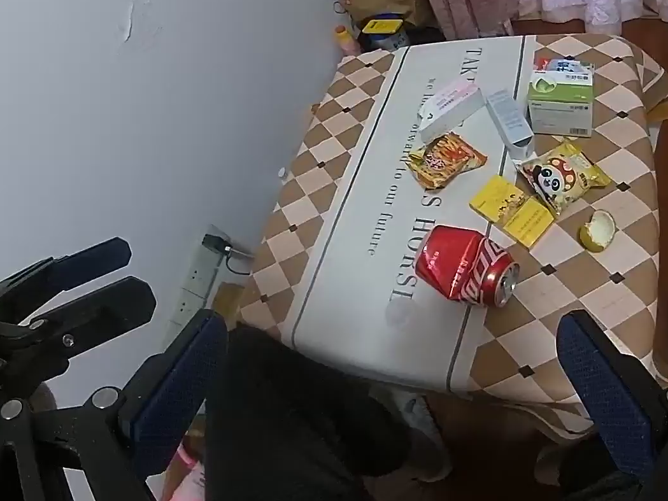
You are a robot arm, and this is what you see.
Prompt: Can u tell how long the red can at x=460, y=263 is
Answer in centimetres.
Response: 11.0 centimetres

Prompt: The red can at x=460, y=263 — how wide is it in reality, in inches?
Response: 3.0 inches

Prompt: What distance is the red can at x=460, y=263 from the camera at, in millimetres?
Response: 410 millimetres

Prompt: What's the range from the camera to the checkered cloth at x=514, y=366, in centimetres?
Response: 37.1 centimetres

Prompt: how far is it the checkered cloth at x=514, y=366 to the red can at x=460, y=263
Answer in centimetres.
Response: 12.7 centimetres

